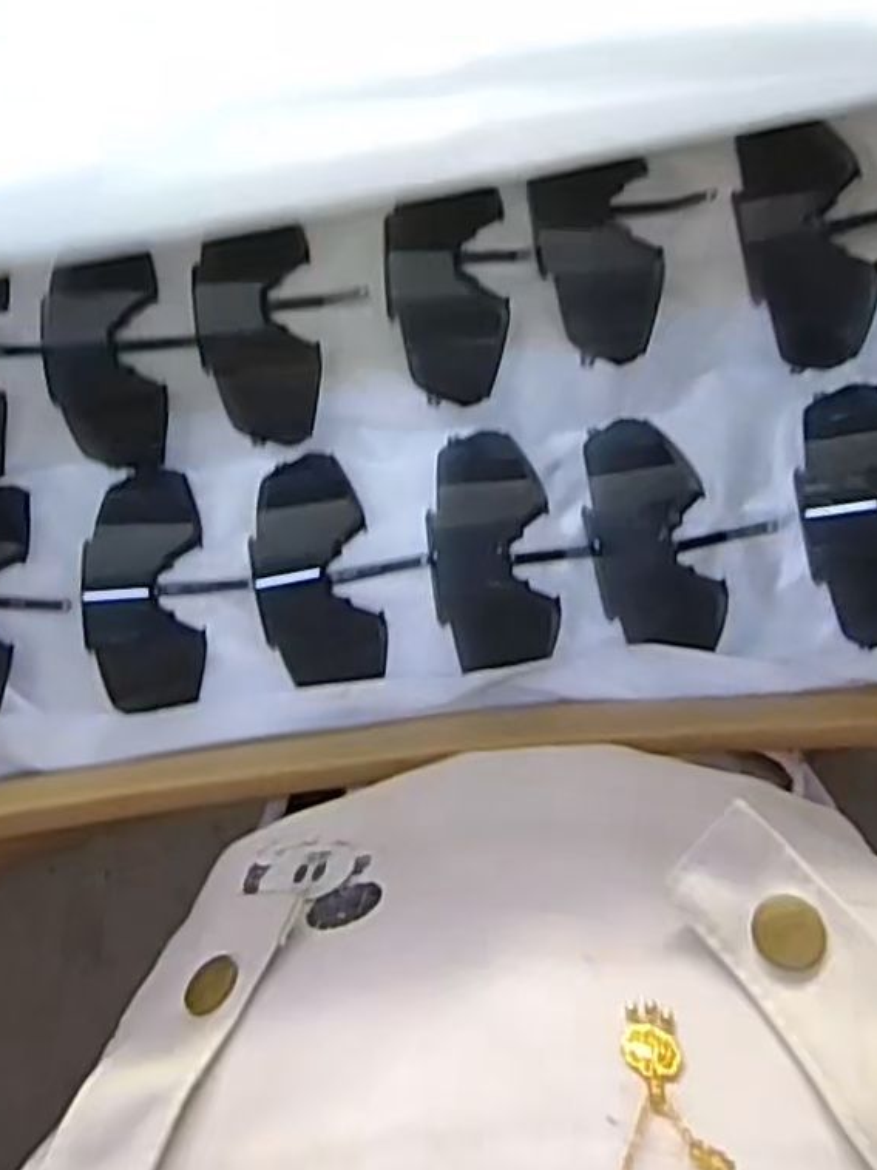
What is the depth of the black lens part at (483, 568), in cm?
52.1
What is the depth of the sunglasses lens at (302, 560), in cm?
52.7
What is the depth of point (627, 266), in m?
0.50
